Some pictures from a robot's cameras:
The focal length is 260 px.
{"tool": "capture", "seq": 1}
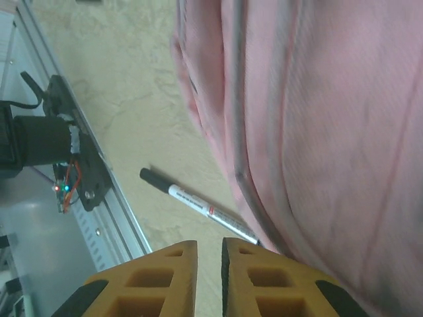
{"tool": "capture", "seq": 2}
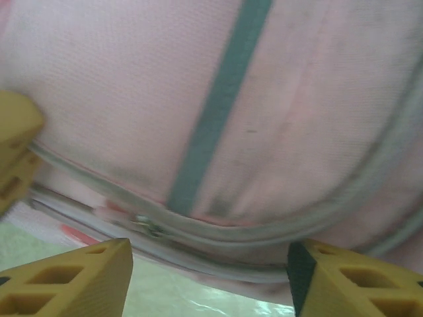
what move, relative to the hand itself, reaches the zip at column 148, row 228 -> Left: 2.5 centimetres / up: 0.1 centimetres / forward: 1.0 centimetres.
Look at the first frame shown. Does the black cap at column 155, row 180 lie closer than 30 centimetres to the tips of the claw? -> Yes.
